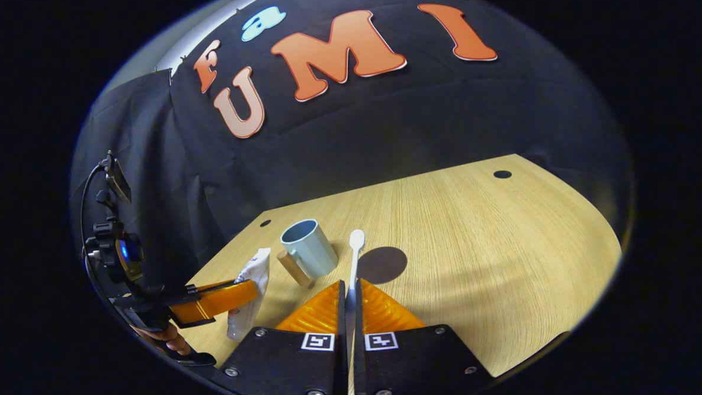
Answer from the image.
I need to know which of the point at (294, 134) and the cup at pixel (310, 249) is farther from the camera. The point at (294, 134).
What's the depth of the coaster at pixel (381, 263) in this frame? Around 304 millimeters.
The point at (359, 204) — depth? Around 564 millimeters.
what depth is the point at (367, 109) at Around 501 millimeters.
